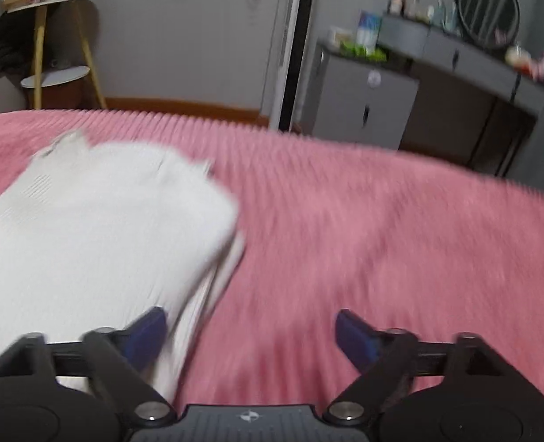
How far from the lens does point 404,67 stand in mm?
1226

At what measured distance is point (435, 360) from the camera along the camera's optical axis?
0.08 metres

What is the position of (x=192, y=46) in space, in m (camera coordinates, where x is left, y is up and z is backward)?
(0.395, 0.907, -1.497)

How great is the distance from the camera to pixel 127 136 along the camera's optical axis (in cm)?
42.7

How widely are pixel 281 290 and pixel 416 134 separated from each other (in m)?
1.82

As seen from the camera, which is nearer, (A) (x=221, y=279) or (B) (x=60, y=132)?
(A) (x=221, y=279)

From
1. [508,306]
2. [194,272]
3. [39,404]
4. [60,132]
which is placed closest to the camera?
[39,404]

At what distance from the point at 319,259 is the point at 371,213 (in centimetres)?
12.5

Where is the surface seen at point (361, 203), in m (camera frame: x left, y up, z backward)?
(-0.108, 0.021, -0.385)

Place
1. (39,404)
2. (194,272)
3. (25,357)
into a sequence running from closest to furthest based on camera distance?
(39,404) → (25,357) → (194,272)

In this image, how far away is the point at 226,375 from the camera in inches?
7.32

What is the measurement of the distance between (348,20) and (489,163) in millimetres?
1177

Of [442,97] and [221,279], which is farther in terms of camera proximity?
[442,97]

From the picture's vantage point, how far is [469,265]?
0.36 metres

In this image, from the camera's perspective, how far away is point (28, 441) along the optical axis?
0.04 meters

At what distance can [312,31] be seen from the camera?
4.515 feet

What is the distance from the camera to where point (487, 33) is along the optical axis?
1274 millimetres

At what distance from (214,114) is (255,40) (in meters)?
0.47

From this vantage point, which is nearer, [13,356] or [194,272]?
[13,356]

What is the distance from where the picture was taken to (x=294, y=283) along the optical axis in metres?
0.26

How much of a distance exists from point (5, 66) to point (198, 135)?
155.7 cm

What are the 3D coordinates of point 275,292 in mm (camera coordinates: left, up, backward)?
(-3, -55, -247)

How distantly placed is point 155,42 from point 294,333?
172.0 cm
